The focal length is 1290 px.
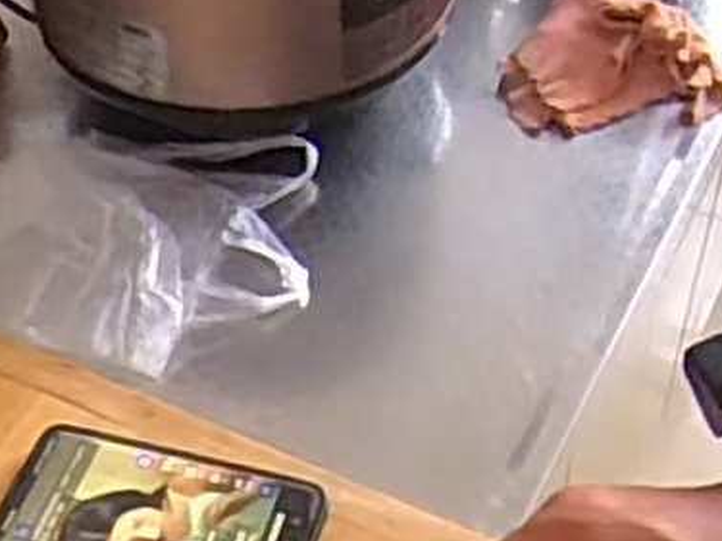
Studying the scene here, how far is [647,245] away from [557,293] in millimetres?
77

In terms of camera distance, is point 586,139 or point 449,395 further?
point 586,139

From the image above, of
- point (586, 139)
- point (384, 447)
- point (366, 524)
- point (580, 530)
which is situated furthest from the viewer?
point (586, 139)

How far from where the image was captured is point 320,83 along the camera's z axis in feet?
2.75

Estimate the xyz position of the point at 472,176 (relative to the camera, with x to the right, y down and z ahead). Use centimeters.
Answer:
(7.8, -6.6, 89.7)

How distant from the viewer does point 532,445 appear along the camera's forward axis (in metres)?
0.75

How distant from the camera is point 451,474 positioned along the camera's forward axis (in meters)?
0.73

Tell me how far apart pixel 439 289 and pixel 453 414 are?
9.7 centimetres

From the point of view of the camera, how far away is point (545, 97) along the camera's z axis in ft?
3.08

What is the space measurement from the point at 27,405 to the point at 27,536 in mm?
89

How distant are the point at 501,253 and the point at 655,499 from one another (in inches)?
16.80

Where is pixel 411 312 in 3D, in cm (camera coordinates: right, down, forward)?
(3.2, 2.6, 81.4)

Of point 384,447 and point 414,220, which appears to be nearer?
point 384,447

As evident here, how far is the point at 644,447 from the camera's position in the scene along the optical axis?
1.71m

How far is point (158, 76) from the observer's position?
82.9cm

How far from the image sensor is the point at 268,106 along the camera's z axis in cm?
84.8

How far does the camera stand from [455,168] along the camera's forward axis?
0.90 metres

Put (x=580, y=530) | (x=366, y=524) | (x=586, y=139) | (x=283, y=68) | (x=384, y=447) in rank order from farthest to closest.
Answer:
(x=586, y=139) → (x=283, y=68) → (x=384, y=447) → (x=366, y=524) → (x=580, y=530)

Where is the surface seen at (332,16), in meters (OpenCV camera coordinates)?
(-0.018, -0.160, 0.806)

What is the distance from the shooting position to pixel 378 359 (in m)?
0.79

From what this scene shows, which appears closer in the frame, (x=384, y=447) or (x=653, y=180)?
(x=384, y=447)

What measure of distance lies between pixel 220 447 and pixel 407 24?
0.32 meters

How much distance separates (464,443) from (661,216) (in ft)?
0.76
